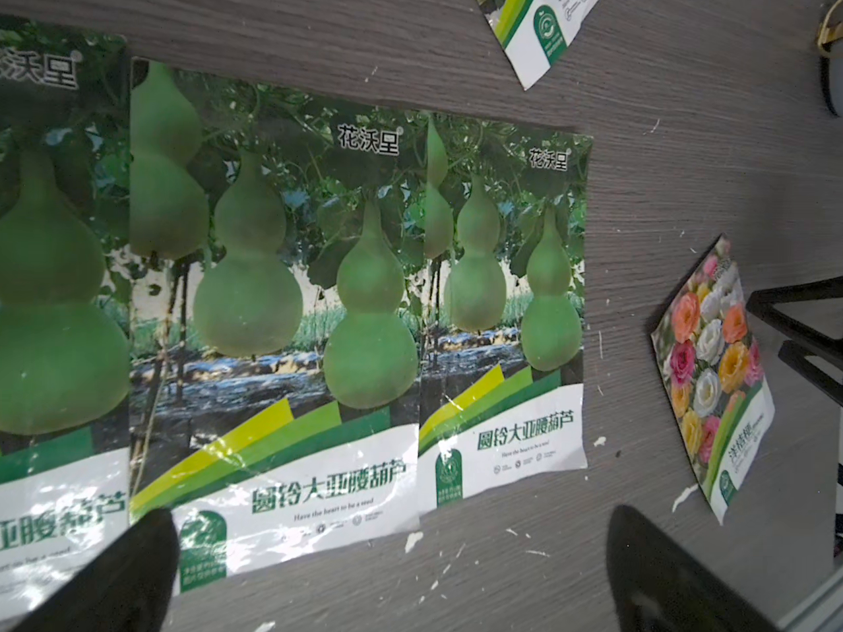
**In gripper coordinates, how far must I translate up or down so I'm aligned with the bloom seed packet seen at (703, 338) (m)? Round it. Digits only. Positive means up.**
-0.09

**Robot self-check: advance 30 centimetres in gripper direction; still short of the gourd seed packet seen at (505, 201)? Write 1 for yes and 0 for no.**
0

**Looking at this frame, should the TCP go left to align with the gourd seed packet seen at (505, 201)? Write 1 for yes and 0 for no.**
0

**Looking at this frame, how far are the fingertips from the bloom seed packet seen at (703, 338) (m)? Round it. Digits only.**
0.32

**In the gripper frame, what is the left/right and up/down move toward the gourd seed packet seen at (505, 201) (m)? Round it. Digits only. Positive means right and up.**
0.06, 0.02

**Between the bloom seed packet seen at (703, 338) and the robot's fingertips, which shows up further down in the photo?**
the robot's fingertips

